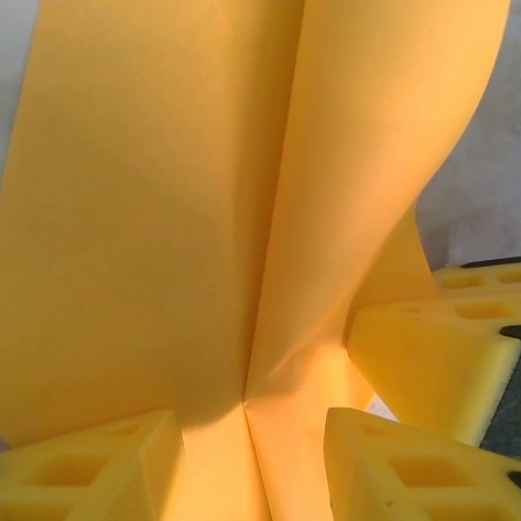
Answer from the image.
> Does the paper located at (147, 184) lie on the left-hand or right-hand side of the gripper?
left
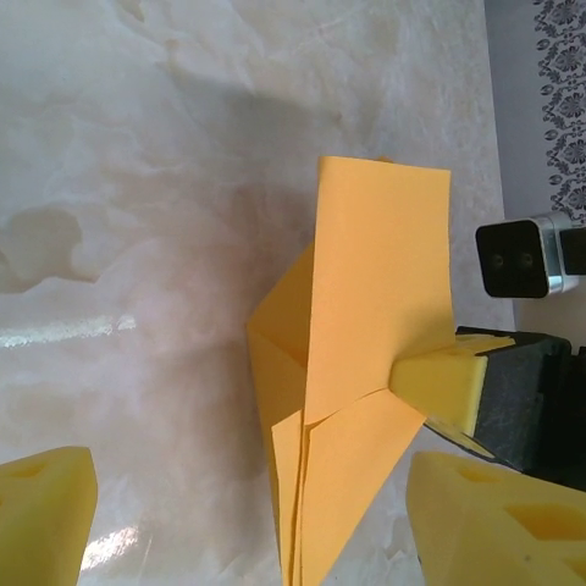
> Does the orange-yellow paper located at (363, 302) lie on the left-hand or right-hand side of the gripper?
right
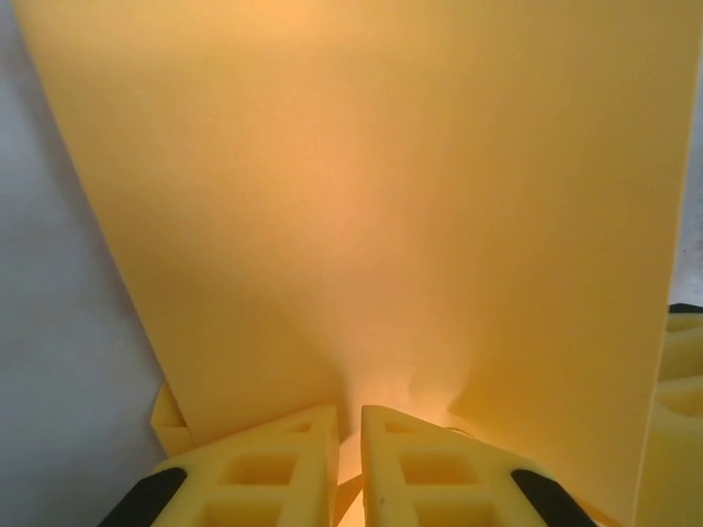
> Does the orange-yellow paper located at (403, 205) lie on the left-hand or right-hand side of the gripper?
right
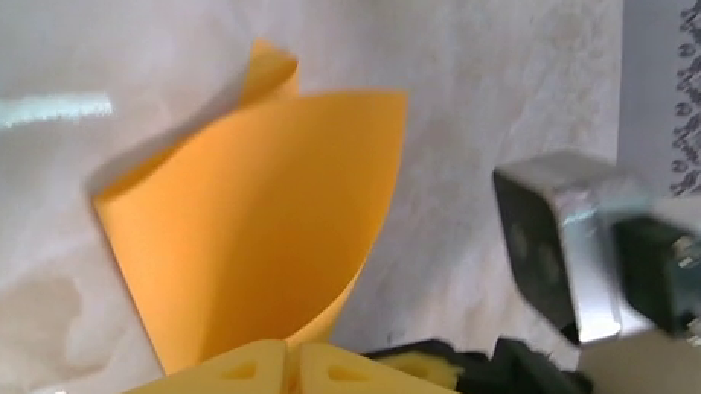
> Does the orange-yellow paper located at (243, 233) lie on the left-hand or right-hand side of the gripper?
left
